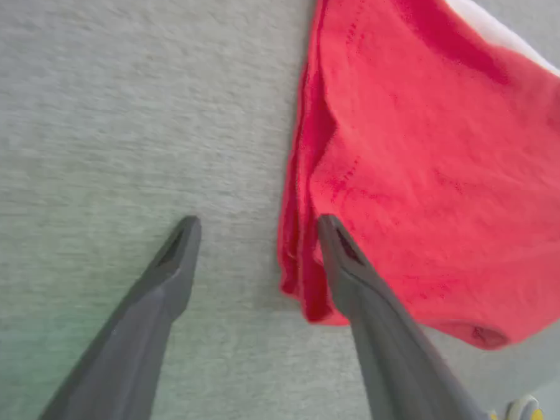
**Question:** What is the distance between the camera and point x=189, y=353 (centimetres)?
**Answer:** 10.3

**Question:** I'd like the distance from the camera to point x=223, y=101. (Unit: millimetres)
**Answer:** 100

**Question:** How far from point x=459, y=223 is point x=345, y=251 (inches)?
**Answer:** 4.1

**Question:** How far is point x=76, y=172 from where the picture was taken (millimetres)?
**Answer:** 82

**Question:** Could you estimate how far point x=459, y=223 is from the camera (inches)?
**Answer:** 6.5

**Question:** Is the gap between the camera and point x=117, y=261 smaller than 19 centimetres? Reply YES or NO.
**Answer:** YES

